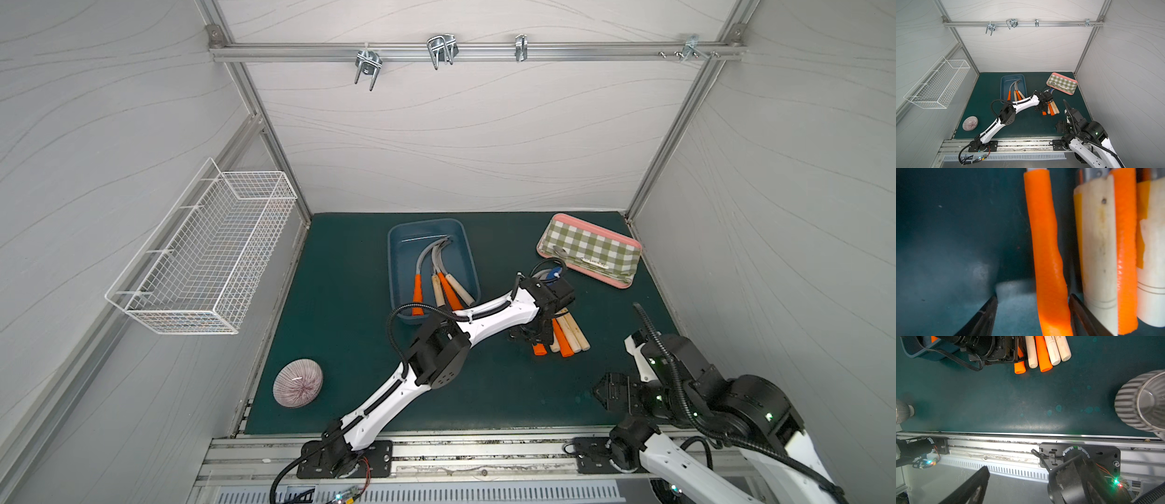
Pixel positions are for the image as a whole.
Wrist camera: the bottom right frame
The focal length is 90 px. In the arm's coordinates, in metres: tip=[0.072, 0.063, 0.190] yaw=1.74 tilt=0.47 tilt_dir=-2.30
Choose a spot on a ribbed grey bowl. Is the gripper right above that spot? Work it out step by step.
Ribbed grey bowl: pixel (1140, 401)
Going straight down, the gripper lands at: (1050, 431)
Offset right in the image: about 0.153 m
Offset up in the image: about 0.073 m
Image right, in the arm's axes = (cos(yaw), sin(yaw)) = (cos(1.74), sin(1.74)) = (-0.168, 0.986)
Image up, in the arm's axes = (-sin(yaw), cos(yaw)) = (-0.986, -0.168)
Move = offset right * image right + offset up * image up = 0.153 * (-0.168, 0.986) + 0.073 * (-0.986, -0.168) = (-0.098, 0.139) m
Target = tip + move = (0.072, 0.063) + (-0.098, 0.139) = (-0.026, 0.202) m
Distance to move = sqrt((-0.098)^2 + 0.139^2) = 0.170 m
Lined up (within 0.02 m)? 0.170 >= 0.02, so no
